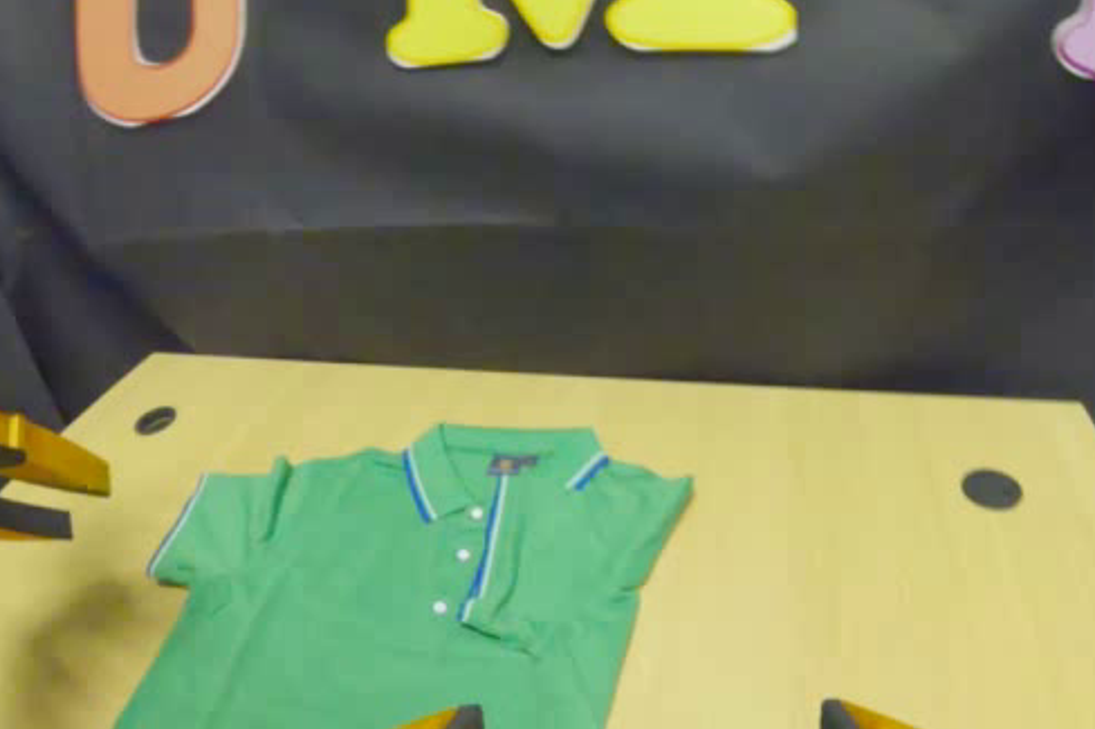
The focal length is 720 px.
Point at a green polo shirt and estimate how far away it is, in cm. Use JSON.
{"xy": [411, 575], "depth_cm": 49.2}
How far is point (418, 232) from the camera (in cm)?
64.8
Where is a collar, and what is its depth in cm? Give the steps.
Location: (452, 451)
Endpoints: (407, 478), (596, 437)
Apparent size = √((596 − 407)² + (478 − 437)²) = 193 px
True size ≈ 16.9 cm
Depth = focal length × true size ÷ apparent size = 720 × 16.9 ÷ 193 = 63.0 cm
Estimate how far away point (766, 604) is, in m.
0.462
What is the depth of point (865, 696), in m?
0.388
